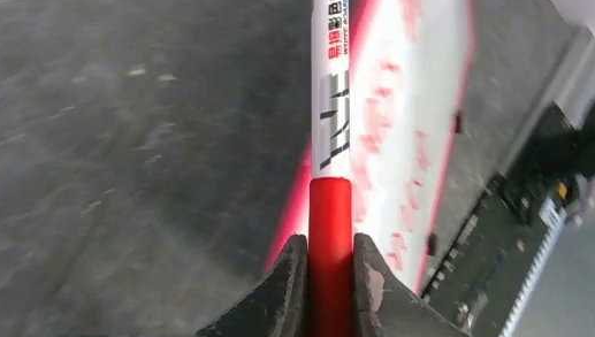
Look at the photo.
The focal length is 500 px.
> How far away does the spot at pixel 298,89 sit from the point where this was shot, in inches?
19.9
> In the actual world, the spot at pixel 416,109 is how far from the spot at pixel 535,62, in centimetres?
41.7
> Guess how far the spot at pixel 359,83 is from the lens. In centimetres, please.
28.2
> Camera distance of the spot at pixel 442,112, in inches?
19.9
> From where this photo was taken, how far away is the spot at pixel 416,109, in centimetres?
40.2
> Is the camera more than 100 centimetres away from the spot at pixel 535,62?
nope
